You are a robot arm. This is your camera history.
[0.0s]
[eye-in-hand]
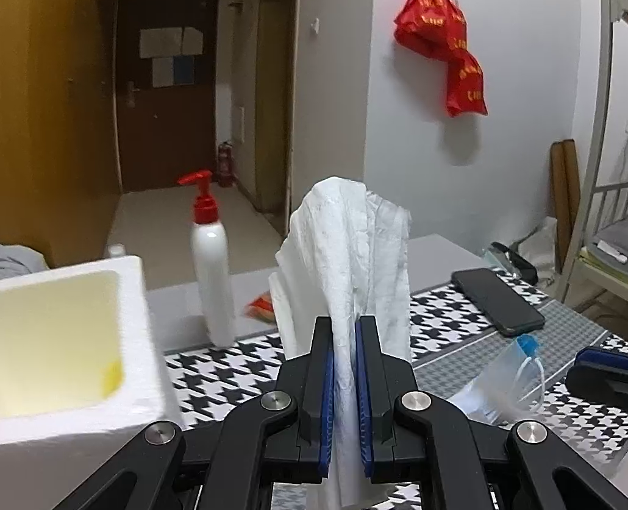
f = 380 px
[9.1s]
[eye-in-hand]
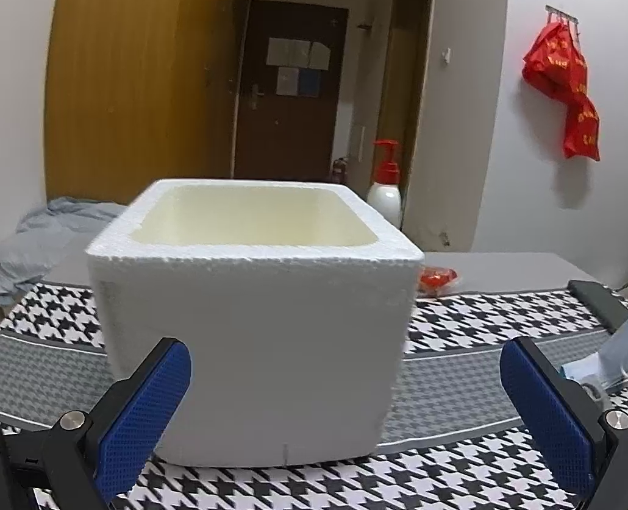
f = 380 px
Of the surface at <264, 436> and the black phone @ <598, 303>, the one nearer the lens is the surface at <264, 436>.
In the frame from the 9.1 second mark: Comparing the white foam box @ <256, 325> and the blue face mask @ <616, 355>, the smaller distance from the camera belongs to the white foam box.
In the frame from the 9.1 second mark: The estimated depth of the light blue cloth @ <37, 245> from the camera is 1.0 m.
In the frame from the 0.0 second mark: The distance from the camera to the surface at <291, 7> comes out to 2.0 m.
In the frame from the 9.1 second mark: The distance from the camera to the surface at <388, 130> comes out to 2.8 m.
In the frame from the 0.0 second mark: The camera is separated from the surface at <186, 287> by 0.5 m.
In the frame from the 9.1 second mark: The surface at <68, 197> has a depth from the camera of 1.4 m.
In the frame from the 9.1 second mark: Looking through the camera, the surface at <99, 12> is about 1.1 m away.
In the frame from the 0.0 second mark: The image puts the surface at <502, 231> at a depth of 2.0 m.
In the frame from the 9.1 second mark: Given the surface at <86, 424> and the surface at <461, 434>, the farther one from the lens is the surface at <461, 434>.
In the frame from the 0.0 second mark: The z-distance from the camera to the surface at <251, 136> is 3.0 m.
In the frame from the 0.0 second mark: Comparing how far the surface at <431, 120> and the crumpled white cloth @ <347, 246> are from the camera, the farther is the surface at <431, 120>.
